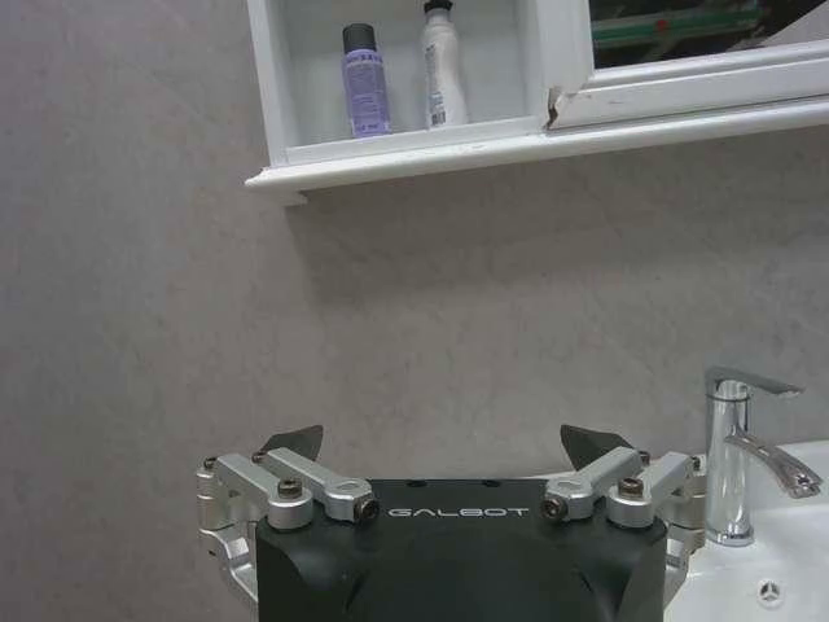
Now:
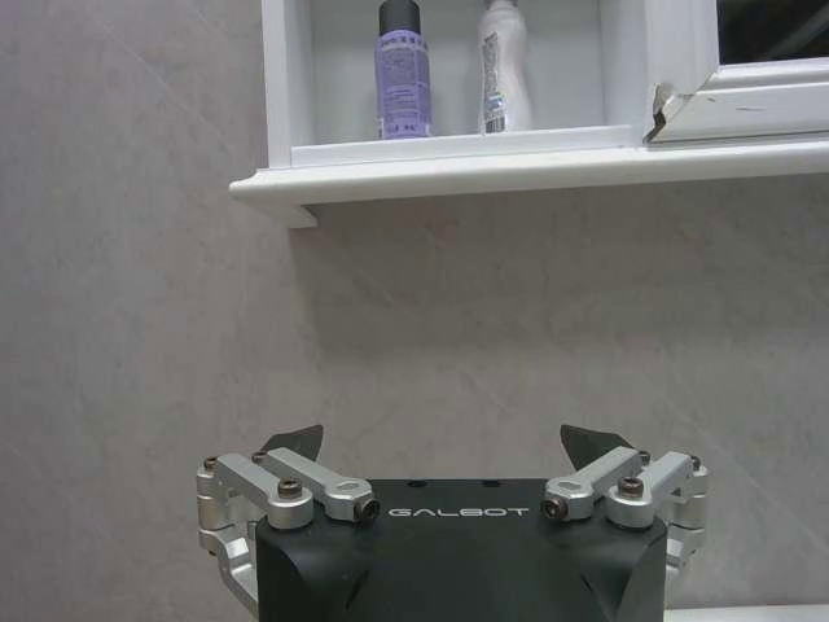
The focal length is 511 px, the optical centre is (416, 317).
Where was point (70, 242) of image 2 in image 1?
[109, 230]
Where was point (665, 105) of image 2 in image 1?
[556, 102]
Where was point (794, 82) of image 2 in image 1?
[647, 80]
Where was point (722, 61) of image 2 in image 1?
[596, 67]
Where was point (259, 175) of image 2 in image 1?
[265, 173]
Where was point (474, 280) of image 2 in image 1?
[433, 237]
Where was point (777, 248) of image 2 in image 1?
[660, 197]
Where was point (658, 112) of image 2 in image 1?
[552, 107]
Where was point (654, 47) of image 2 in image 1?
[548, 59]
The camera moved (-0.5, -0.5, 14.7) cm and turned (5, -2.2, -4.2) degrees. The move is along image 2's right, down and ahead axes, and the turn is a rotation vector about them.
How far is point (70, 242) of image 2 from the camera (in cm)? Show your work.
In image 1: (109, 230)
Lens distortion: small
Without the rotation = (109, 230) rotated by (-5, 2.2, 4.2) degrees = (144, 256)
Disparity in x = 144 − 70 = 74 px
Pixels from centre = 144 − 416 = -272 px
Depth = (focal length × move right − pixels from centre × move ahead) ÷ disparity = (511 × (-0.5) − (-272) × 14.7) ÷ 74 = (-255.5 − (-3998.4)) ÷ 74 = 3742.9 ÷ 74 = 50.6 cm
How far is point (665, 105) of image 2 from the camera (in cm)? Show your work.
In image 1: (556, 102)
Lens distortion: small
Without the rotation = (556, 102) rotated by (-5, 2.2, 4.2) degrees = (586, 162)
Disparity in x = 586 − 665 = -79 px
Pixels from centre = 586 − 416 = 170 px
Depth = (focal length × move right − pixels from centre × move ahead) ÷ disparity = (511 × (-0.5) − 170 × 14.7) ÷ (-79) = (-255.5 − 2499) ÷ (-79) = -2754.5 ÷ (-79) = 34.9 cm
